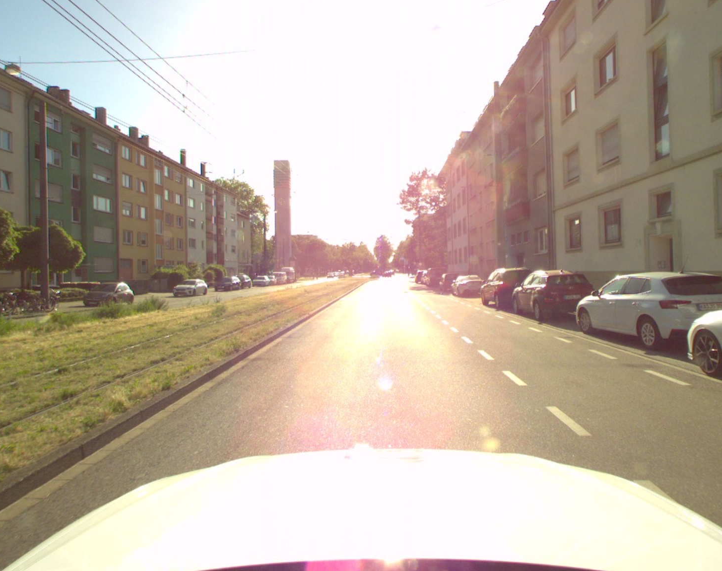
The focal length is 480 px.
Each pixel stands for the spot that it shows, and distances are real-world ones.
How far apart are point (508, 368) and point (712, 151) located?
9.60 meters

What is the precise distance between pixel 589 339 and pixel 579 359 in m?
2.92

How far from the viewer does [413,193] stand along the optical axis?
249 ft

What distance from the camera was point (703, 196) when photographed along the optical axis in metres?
13.0

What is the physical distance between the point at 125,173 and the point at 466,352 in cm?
4929

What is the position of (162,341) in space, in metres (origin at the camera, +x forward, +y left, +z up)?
(11.15, 4.49, -1.25)

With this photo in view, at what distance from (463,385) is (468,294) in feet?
79.6

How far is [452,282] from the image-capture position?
38.3m

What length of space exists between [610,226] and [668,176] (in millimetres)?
4748

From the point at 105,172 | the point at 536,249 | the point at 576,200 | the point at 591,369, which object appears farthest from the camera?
the point at 105,172

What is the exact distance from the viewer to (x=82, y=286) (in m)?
35.9

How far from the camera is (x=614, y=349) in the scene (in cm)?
977

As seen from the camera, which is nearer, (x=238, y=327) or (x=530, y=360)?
(x=530, y=360)

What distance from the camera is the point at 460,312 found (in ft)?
65.9

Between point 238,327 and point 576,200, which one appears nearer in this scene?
point 238,327

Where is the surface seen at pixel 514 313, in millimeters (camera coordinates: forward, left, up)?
(18799, -6080, -1076)

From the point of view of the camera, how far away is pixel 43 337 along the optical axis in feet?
41.9

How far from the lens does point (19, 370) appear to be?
825 cm

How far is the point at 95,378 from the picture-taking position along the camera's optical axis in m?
7.48

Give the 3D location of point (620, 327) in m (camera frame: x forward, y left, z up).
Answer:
(10.03, -5.50, -0.87)

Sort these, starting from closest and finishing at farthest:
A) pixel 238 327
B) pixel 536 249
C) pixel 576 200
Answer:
pixel 238 327 < pixel 576 200 < pixel 536 249

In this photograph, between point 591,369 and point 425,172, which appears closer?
point 591,369

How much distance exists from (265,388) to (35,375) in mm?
3920
